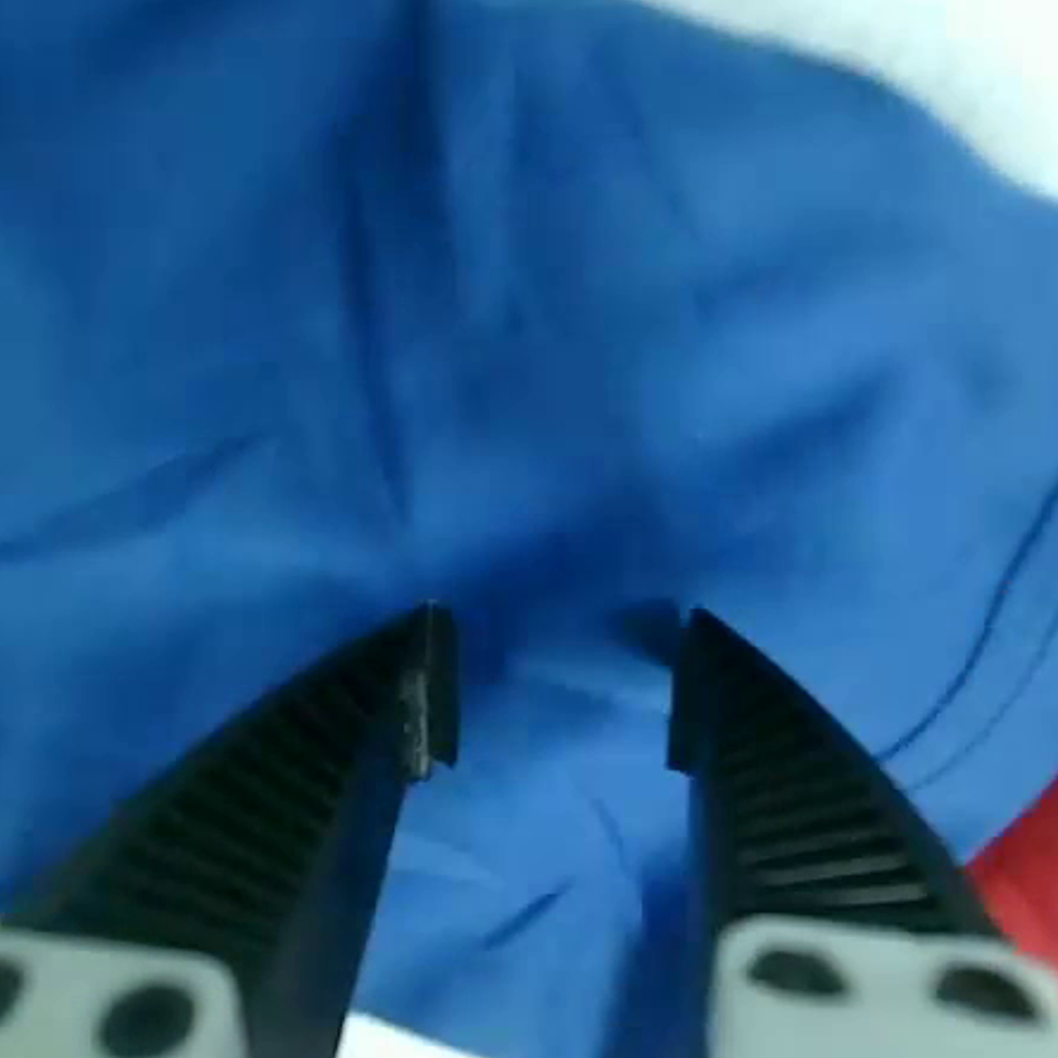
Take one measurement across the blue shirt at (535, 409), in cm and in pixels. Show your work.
True span ≈ 14.3 cm
Opposite edges: (385, 1017), (636, 4)
Apparent span = √((636 - 385)² + (1017 - 4)²) = 1044 px
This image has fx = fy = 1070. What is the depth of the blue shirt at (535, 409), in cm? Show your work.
Distance from the camera = focal length · true span / apparent span = 1070 · 14.3 / 1044 = 14.7 cm
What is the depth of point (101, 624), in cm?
14.7
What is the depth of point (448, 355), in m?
0.14
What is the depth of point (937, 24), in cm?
14.0
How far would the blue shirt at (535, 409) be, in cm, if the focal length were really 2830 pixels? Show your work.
Distance from the camera = focal length · true span / apparent span = 2830 · 14.3 / 1044 = 38.8 cm
